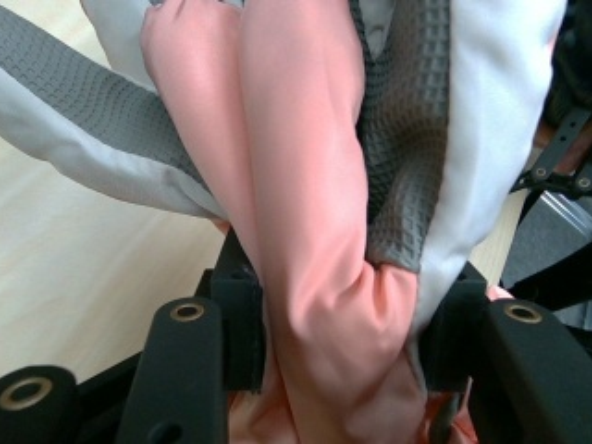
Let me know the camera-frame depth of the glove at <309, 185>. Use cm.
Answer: ~6.8 centimetres
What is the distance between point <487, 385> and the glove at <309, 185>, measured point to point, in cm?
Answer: ~4.7 centimetres
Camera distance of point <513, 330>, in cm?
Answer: ~6.6 centimetres
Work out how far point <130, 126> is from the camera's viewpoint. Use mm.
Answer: ~88 millimetres
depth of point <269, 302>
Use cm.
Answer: ~7.7 centimetres
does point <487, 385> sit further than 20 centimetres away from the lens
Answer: No
